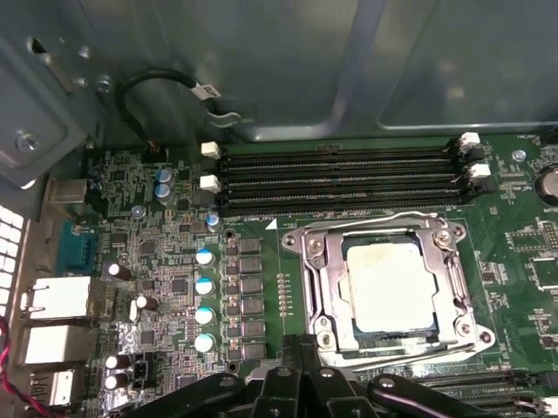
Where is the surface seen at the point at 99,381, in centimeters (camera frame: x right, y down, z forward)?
(-8.3, 7.9, 16.0)

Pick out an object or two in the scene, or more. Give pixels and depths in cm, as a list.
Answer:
- cpu [390,286]: 17.3 cm

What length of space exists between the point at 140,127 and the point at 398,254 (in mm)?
149

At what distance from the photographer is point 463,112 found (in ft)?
0.653

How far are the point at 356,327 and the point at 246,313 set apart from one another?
5.4 cm

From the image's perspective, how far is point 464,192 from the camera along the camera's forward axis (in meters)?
0.193

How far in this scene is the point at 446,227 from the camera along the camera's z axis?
189 mm

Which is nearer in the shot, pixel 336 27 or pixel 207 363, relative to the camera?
pixel 336 27

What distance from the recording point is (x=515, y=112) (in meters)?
0.202

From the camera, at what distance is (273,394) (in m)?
0.093

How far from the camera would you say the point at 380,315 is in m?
0.168

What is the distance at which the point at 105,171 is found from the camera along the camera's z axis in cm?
19.9

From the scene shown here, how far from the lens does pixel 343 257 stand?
0.594 ft

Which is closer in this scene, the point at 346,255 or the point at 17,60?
the point at 17,60

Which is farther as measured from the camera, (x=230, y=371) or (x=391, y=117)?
(x=391, y=117)

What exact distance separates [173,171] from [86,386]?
116 millimetres

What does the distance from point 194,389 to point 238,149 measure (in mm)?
142

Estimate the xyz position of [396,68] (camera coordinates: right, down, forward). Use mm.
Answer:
(56, -69, 164)
